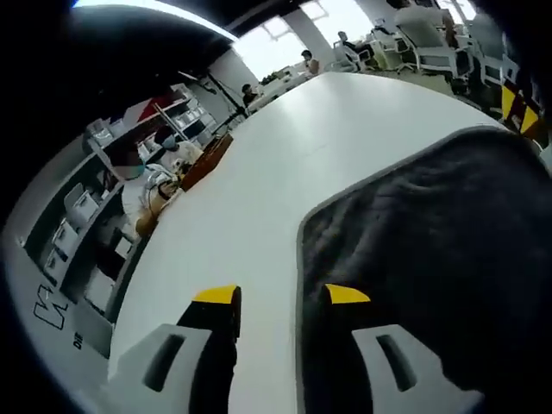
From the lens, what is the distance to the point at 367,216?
0.158 metres

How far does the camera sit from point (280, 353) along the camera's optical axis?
12.2 cm

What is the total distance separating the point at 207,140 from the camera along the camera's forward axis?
11.824ft

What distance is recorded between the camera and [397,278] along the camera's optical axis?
107 mm

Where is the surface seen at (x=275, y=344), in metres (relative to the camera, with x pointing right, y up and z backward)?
(-0.003, -0.125, -0.131)

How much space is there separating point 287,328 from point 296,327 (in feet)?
0.036

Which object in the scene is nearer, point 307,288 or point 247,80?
point 307,288

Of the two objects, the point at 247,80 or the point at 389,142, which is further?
the point at 247,80

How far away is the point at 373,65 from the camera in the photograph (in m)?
2.898

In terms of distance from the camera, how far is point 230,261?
9.95 inches

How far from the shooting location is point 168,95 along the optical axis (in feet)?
11.001

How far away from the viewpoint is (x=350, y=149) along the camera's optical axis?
0.842 feet

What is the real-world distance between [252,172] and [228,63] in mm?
5264

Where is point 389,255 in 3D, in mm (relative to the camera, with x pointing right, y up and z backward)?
(88, -39, -122)

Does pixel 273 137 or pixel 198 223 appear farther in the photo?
pixel 273 137

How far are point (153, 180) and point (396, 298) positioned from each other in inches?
53.62

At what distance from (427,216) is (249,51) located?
5478 mm

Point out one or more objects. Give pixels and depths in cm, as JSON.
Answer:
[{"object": "towel", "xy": [431, 249], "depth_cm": 10.0}]
